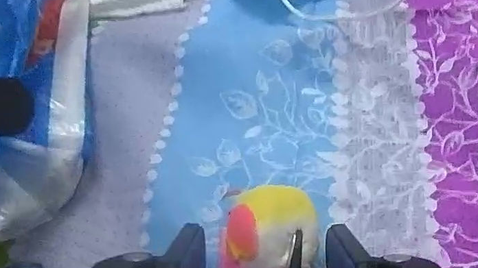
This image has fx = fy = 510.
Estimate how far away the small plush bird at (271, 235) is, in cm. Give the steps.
Real size: about 2.6 cm
Opposite edges: (243, 192), (289, 263)
Size in the image = sqrt((289 - 243)^2 + (263 - 192)^2) = 85 px
Depth = focal length * real size / size in the image = 510 * 2.6 / 85 = 15.6 cm
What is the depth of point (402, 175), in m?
0.204
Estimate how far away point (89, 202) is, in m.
0.206
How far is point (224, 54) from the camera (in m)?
0.255
